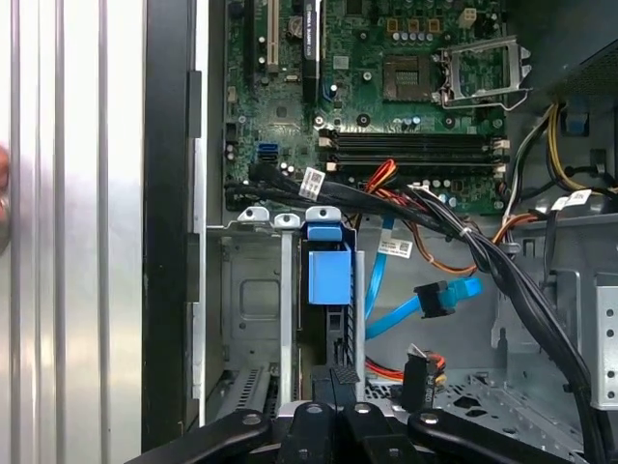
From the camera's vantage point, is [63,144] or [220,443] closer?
[220,443]

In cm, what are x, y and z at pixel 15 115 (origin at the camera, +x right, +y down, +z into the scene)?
(-26.5, -11.0, 34.5)

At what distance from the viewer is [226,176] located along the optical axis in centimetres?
32.6

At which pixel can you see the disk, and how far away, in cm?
[329, 275], 18.9 cm

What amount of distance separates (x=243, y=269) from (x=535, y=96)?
28.5 cm

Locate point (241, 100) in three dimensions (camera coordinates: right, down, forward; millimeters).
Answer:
(-56, -118, 331)

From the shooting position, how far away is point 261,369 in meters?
0.323

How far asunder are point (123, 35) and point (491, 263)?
37.1 cm

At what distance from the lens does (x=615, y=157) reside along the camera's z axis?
345 millimetres

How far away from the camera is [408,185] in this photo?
1.018 feet

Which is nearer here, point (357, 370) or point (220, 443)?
point (220, 443)

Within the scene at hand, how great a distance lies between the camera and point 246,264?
34.1 centimetres

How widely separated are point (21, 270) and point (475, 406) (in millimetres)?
402

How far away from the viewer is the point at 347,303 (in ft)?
0.622

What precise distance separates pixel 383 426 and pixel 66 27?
1.384 feet

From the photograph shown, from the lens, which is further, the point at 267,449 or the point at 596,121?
the point at 596,121

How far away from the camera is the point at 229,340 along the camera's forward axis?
13.31 inches

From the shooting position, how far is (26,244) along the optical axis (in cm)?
34.3
